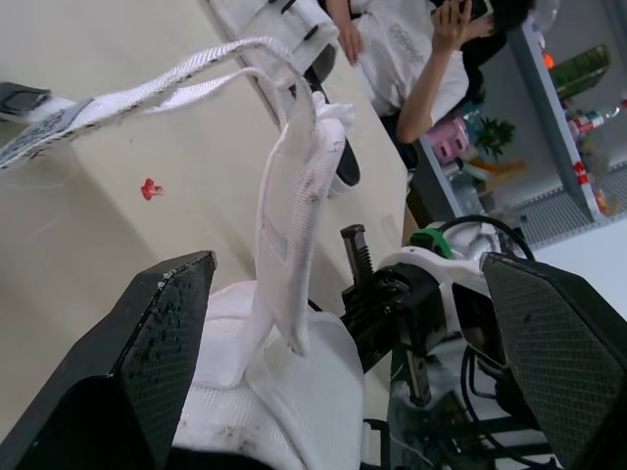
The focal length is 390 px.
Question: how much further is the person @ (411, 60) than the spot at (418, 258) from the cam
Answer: About 86.6 cm.

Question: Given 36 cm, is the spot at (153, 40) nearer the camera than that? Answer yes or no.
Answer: Yes

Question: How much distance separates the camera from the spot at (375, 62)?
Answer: Roughly 112.0 cm.

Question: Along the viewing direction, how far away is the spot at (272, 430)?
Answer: About 11.8 cm.

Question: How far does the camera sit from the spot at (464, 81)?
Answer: It's 121.3 cm away.

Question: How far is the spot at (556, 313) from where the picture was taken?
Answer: Estimated at 7.3 cm.

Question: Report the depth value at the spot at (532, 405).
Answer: Depth: 8.0 cm.

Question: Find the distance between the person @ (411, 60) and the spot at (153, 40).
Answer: ~103.0 cm

